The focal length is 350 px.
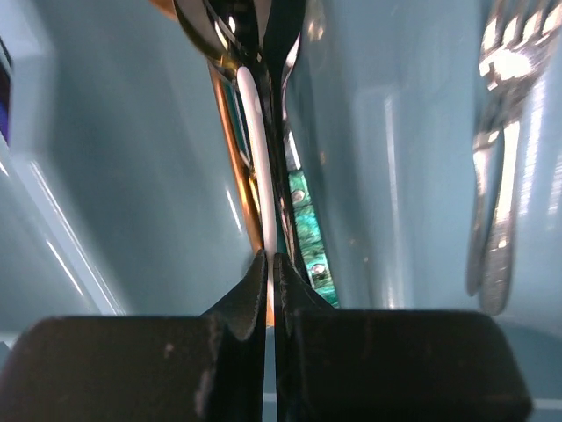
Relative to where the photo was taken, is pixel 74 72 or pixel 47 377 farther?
pixel 74 72

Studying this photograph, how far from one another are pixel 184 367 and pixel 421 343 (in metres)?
0.02

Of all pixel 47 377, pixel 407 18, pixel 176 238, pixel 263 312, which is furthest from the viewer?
pixel 176 238

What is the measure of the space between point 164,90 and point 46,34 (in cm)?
5.0

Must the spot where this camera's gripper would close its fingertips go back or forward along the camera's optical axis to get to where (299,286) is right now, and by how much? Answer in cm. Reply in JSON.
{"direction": "back", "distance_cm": 4.8}

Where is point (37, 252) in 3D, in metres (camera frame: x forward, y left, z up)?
(0.230, 0.165, -0.027)

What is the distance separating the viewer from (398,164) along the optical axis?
179 mm

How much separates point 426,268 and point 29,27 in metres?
0.22

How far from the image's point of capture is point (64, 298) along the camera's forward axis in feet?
0.80

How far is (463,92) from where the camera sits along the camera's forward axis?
156 mm

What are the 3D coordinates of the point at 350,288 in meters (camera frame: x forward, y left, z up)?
(0.223, -0.045, -0.049)

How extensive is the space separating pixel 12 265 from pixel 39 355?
24.8cm

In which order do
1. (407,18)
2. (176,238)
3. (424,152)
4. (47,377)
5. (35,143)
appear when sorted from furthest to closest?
1. (176,238)
2. (424,152)
3. (407,18)
4. (35,143)
5. (47,377)

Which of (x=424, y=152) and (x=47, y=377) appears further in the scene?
(x=424, y=152)

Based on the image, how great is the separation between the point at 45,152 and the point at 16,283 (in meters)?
0.15

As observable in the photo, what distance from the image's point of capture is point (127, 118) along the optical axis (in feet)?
0.55

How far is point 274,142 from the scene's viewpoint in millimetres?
150

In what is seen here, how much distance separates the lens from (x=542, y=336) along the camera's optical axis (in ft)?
0.65

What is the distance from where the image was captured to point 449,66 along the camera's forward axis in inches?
5.97

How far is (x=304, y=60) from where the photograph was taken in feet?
0.52

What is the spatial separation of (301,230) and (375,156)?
54mm

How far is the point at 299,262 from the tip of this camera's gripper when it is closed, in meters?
0.04

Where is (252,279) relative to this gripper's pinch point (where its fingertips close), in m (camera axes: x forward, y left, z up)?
(-0.042, 0.006, -0.002)

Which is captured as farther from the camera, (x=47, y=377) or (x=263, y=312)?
(x=263, y=312)

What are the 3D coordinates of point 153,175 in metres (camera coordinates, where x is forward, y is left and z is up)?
(0.184, 0.069, 0.020)

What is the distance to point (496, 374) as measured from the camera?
30mm

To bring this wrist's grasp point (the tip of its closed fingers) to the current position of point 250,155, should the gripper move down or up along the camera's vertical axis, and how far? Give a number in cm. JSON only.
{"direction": "up", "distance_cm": 4.6}
